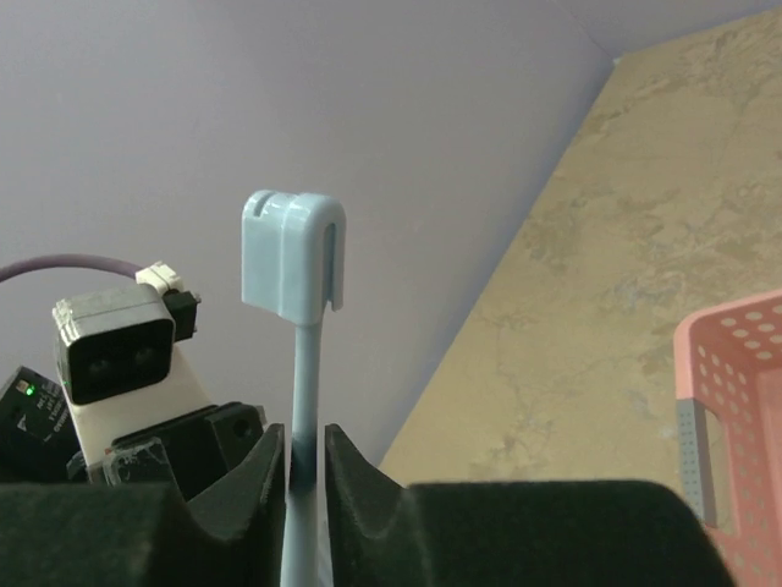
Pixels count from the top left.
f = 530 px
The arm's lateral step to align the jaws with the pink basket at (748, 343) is 311 millimetres right.
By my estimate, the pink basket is 370 millimetres from the camera.
